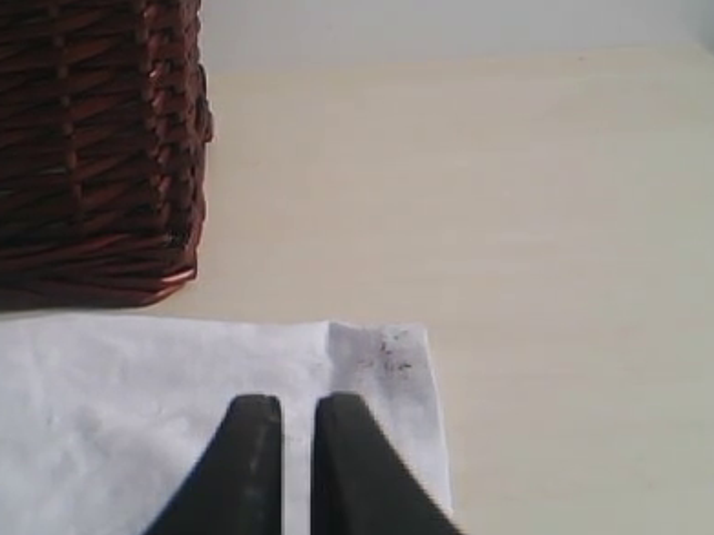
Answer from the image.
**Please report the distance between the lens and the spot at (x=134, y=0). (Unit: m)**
Its depth is about 0.365 m.

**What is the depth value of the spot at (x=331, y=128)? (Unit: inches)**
Depth: 24.1 in.

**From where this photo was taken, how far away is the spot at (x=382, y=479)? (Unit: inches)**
Somewhere near 3.7 in.

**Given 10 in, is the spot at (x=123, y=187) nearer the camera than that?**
No.

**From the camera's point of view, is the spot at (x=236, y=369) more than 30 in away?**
No.

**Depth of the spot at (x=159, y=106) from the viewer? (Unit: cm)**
39.9 cm.

